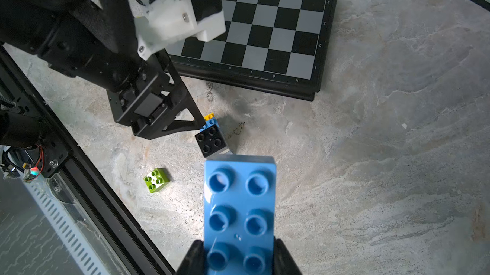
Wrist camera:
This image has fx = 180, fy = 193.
> Which direction should a lid resting on the loose lime-green lego brick at x=156, y=179 be shifted in the image to cover the long blue brick at x=239, y=209 instead, right or left? Format: JSON
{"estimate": "right"}
> If an ultrasonic sensor beside the lens pinged both, which echo would return first: the loose lime-green lego brick at x=156, y=179 or the long blue brick at x=239, y=209? Format: JSON
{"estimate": "the long blue brick"}
> If a cloth is pulled across the picture starting from the right edge, which gets covered first: the long blue brick at x=239, y=209 or the loose lime-green lego brick at x=156, y=179? Format: JSON
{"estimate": "the long blue brick"}
> If the long blue brick at x=239, y=209 were perfectly sharp in this shot, would any blur on the loose lime-green lego brick at x=156, y=179 come from it being behind the focus or in front of the focus? Format: JSON
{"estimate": "behind the focus"}
